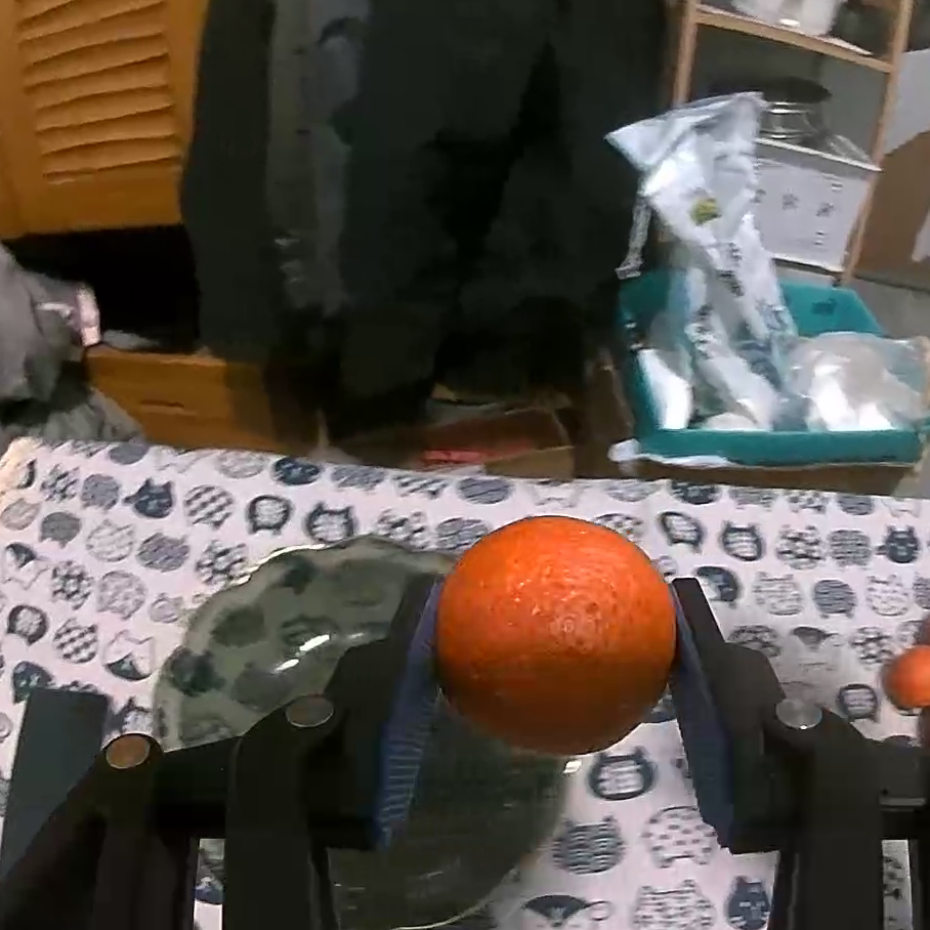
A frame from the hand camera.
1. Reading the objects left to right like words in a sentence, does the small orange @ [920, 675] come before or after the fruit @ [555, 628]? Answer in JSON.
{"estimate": "after"}
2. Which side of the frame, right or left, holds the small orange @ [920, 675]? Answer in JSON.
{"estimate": "right"}
